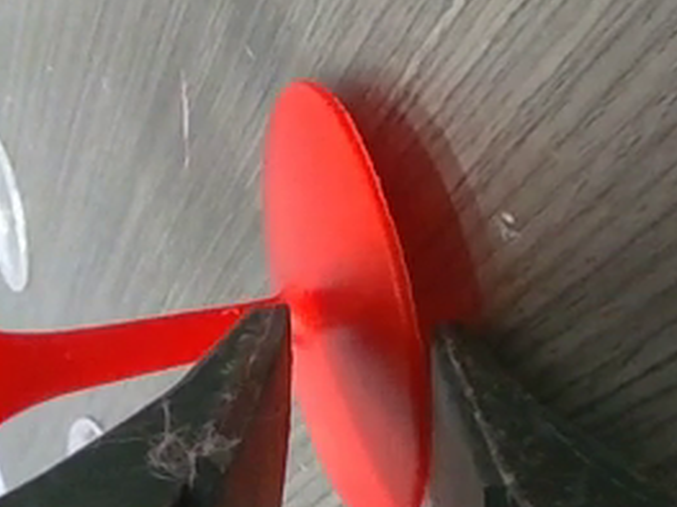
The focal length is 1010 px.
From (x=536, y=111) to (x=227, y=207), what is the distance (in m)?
0.106

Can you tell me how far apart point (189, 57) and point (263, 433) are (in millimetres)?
128

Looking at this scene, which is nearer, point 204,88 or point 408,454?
point 408,454

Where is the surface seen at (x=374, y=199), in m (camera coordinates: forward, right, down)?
(0.149, 0.005, -0.008)

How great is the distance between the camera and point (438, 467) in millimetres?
127

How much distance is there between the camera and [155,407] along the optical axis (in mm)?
105

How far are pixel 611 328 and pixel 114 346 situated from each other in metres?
0.080

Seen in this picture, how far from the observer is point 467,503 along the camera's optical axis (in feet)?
0.305

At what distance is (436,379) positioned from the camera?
13.1 cm

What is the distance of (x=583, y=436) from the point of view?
9.8 centimetres

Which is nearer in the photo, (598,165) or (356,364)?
(598,165)

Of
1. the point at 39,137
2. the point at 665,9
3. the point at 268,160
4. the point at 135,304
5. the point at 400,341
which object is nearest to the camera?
the point at 665,9

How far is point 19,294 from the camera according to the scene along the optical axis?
442mm

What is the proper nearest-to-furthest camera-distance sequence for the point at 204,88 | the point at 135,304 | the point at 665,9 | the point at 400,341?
the point at 665,9
the point at 400,341
the point at 204,88
the point at 135,304

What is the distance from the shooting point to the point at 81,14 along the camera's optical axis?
11.18 inches

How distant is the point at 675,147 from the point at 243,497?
59mm

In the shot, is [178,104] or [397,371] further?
[178,104]

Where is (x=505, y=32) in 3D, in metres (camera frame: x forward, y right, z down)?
(0.128, 0.022, -0.029)

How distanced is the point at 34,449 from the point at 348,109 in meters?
0.372

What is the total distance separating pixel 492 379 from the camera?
11.5cm

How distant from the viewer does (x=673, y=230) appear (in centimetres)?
11.1

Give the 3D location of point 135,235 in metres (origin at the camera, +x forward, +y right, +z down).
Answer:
(0.283, -0.056, -0.005)

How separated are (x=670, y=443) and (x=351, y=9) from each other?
83 millimetres
